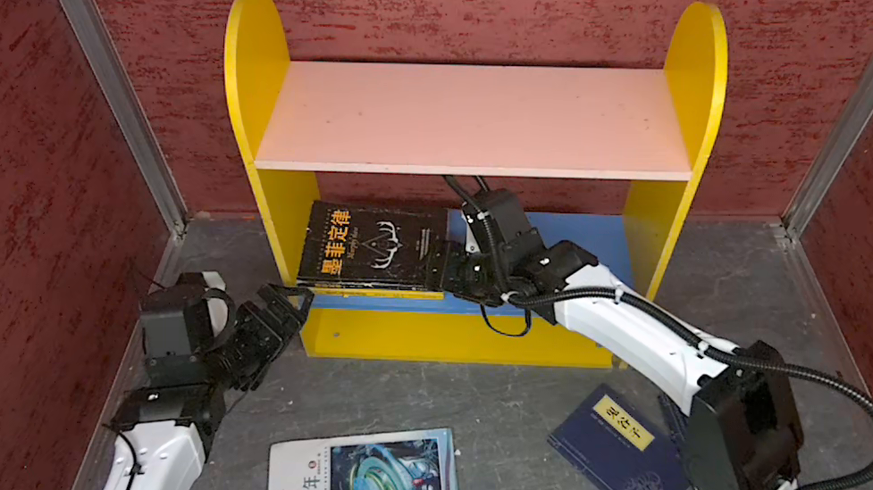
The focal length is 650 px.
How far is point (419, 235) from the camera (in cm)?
97.4
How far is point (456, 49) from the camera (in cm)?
100.7
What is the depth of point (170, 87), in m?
1.067
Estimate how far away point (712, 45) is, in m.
0.666
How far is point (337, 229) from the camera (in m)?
0.977
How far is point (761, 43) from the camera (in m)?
1.007
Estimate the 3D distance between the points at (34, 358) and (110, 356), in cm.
19.3
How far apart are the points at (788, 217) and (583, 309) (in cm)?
84.1
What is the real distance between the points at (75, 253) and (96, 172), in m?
0.144
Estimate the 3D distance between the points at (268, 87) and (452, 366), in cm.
49.2
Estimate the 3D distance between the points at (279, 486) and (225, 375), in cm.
28.3
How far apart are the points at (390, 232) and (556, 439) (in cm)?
39.4
